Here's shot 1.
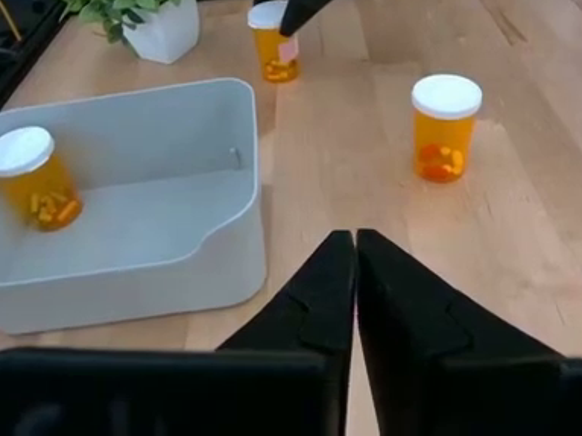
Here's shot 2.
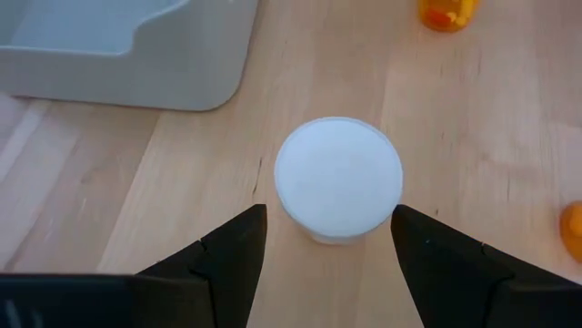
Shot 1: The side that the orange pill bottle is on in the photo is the left.
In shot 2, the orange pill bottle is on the right.
